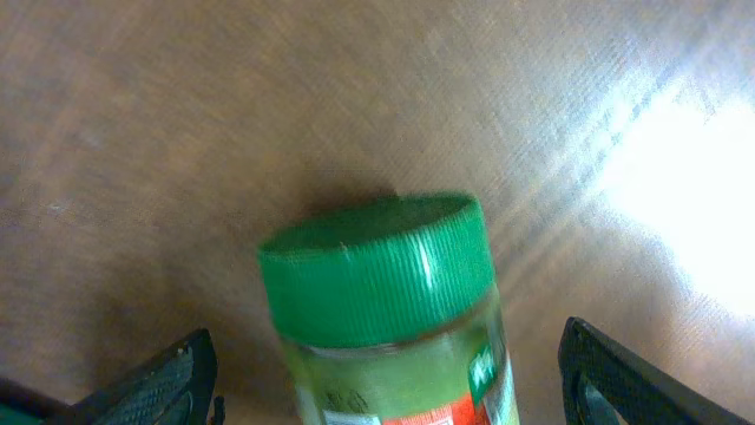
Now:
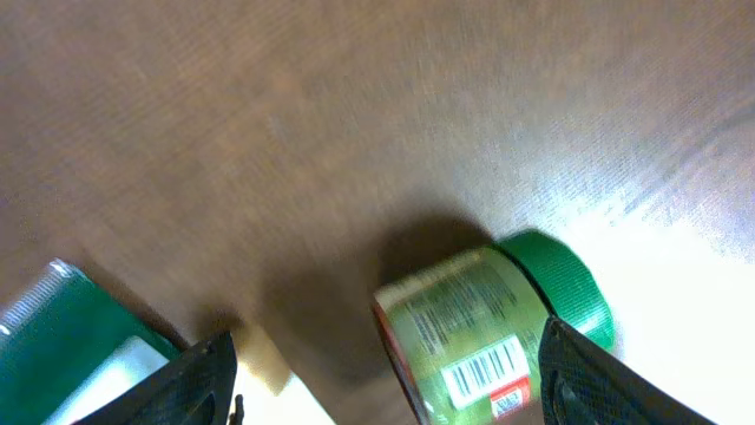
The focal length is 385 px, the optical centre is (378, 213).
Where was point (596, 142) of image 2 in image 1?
[565, 23]
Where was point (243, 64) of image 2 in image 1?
[21, 63]
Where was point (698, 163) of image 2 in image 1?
[750, 5]
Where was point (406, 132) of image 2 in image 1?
[272, 92]
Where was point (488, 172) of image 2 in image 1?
[408, 114]
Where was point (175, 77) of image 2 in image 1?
out of view
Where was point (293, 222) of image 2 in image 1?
[161, 250]
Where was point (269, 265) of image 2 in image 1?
[151, 308]
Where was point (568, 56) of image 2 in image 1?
out of view
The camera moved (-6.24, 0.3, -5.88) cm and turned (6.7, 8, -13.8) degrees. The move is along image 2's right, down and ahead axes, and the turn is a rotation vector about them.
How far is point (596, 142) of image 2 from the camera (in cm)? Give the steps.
Same point in image 1: (565, 23)
Lens distortion: small
With the camera's turn undone = (565, 23) rotated by (-6.7, -8, 13.8) degrees = (527, 123)
Shift in x = 527 - 596 = -69 px
Pixels from centre = 527 - 378 = 149 px
Depth = (focal length · move right - pixels from centre · move ahead) / shift = (385 · (-6.24) - 149 · (-5.88)) / (-69) = (-2402.4 - (-876.12)) / (-69) = -1526.28 / (-69) = 22.1 cm
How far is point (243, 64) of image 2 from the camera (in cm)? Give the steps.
Same point in image 1: (21, 63)
Lens distortion: small
With the camera's turn undone = (21, 63) rotated by (-6.7, -8, 13.8) degrees = (-21, 2)
Shift in x = -21 - 243 = -264 px
Pixels from centre = -21 - 378 = -399 px
Depth = (focal length · move right - pixels from centre · move ahead) / shift = (385 · (-6.24) - (-399) · (-5.88)) / (-264) = (-2402.4 - 2346.12) / (-264) = -4748.52 / (-264) = 18.0 cm
